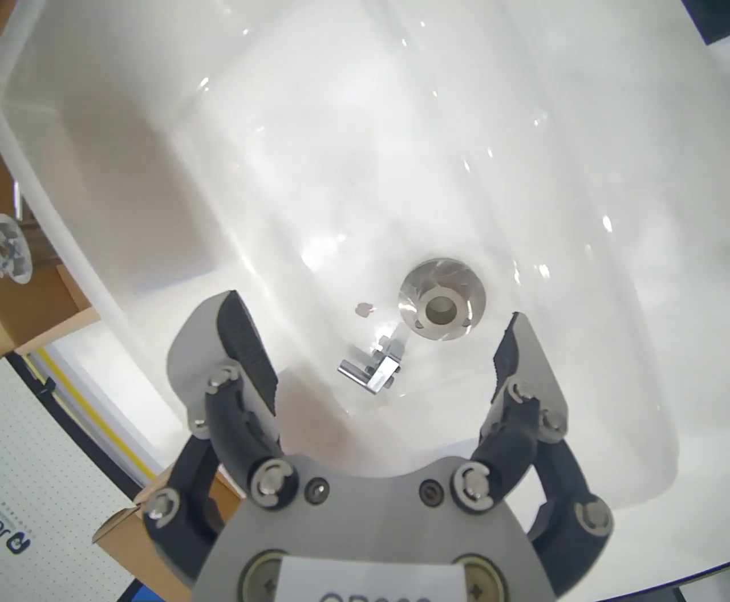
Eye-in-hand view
1. which of the small shiny angular fitting at pixel x=372, y=371 and the round flanged metal hub at pixel x=441, y=308 does the camera see from farther away
the small shiny angular fitting
2. How far do you reckon the round flanged metal hub at pixel x=441, y=308 is from the white plastic tray at pixel x=170, y=142?
about 22.1cm
3. Say the depth of the white plastic tray at pixel x=170, y=142.
about 18.5cm
4. How far from the tiny fleck at pixel x=363, y=308 is the small shiny angular fitting at pixel x=372, y=371?
about 5.1cm
